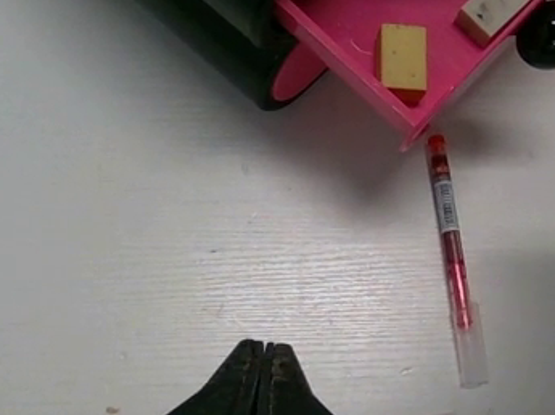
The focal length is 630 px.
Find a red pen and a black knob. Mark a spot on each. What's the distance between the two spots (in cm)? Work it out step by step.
Red pen: pixel (468, 340), depth: about 34.2 cm
Black knob: pixel (550, 37), depth: about 28.4 cm
Offset across the image: about 14.3 cm
Depth offset = 34.2 - 28.4 = 5.8 cm
Distance = sqrt(offset across the image^2 + depth offset^2) = sqrt(14.3^2 + 5.8^2) = 15.4 cm
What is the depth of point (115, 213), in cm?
35.9
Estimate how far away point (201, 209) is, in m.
0.359
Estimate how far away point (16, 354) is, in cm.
34.0
